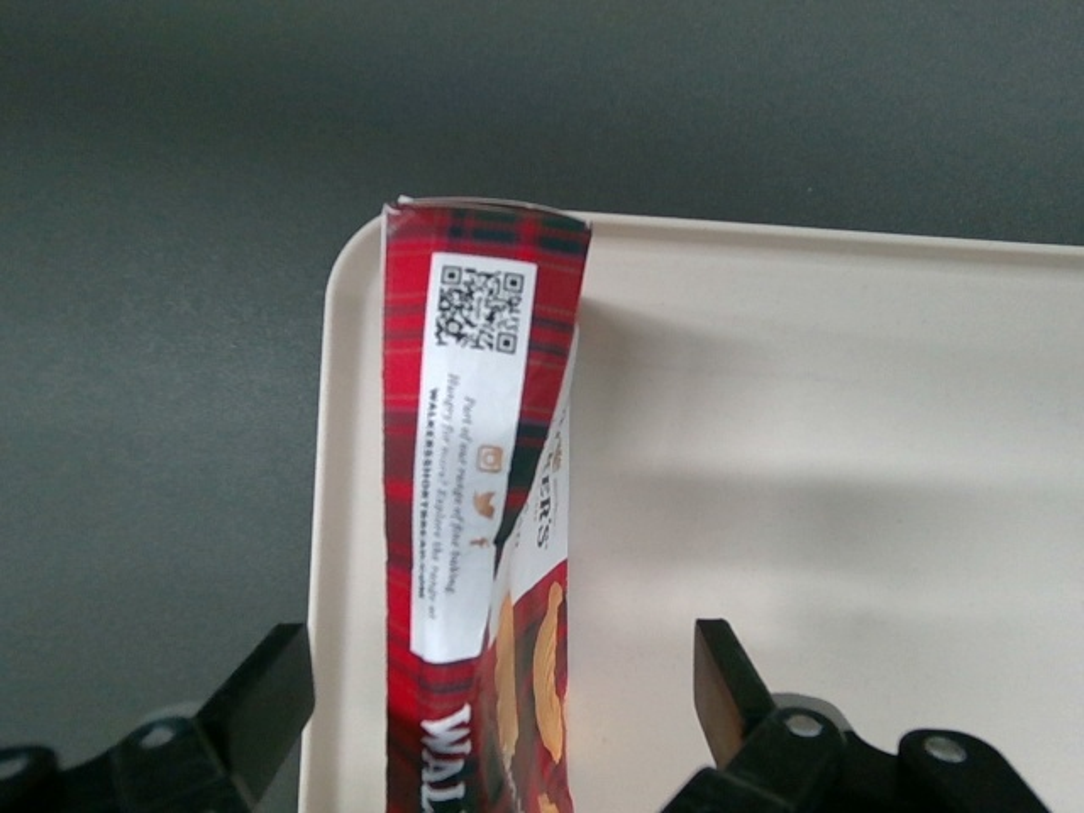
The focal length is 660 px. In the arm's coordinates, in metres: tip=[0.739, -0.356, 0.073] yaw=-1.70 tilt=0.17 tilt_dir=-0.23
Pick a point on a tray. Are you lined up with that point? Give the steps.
Tray: at (830, 422)
Going straight down, the gripper lands at: (498, 625)
Gap right in the picture ≈ 0.113 m
Gap up in the picture ≈ 0.049 m
Picture right, in the arm's axes = (cos(yaw), sin(yaw)) = (cos(-1.70), sin(-1.70)) = (-0.129, -0.992)
Picture up, in the arm's axes = (-sin(yaw), cos(yaw)) = (0.992, -0.129)
Move = gap right * picture right + gap up * picture up = 0.113 * (-0.129, -0.992) + 0.049 * (0.992, -0.129) = (0.034, -0.118) m
New position = tip + move = (0.739, -0.356) + (0.034, -0.118) = (0.773, -0.474) m
Distance to move = sqrt(0.034^2 + (-0.118)^2) = 0.123 m
Lined up (within 0.02 m)? 0.123 >= 0.02, so no
